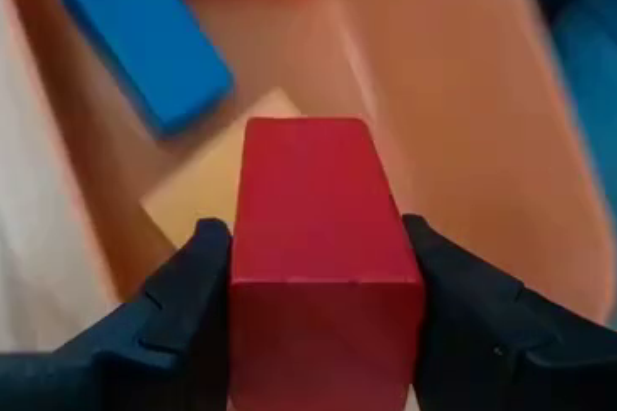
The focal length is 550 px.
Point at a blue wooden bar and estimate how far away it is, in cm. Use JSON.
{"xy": [144, 31], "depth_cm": 17.3}
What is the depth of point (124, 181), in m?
0.20
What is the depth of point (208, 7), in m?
0.21
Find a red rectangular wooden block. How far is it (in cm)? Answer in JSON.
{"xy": [320, 249], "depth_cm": 8.4}
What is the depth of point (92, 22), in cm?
17.0
